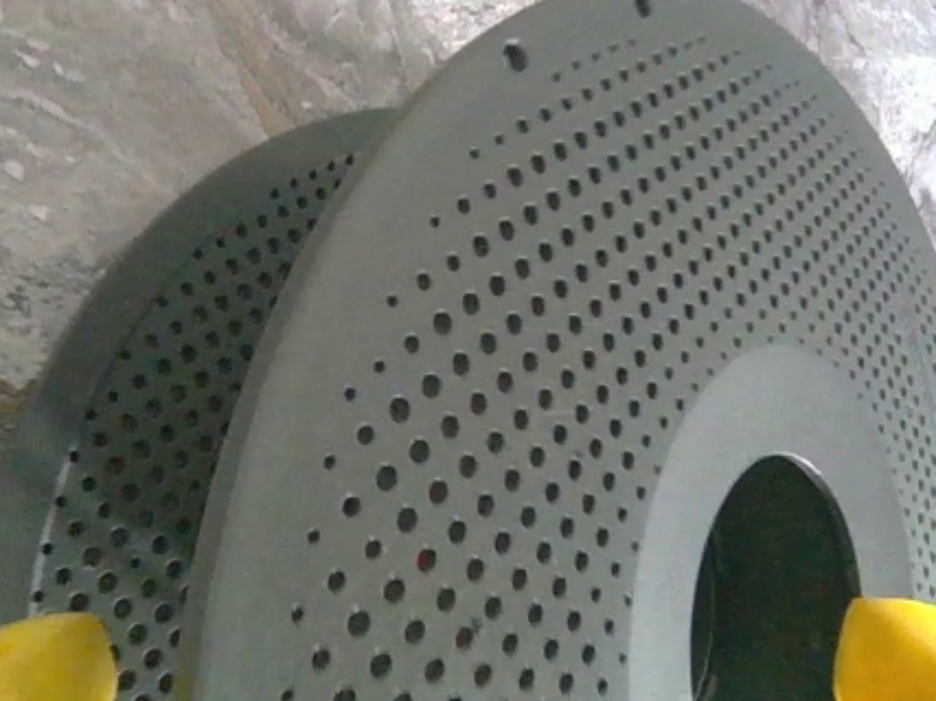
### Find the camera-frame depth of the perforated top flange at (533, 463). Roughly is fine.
9 centimeters.

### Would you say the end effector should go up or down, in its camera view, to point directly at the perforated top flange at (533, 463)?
Up.

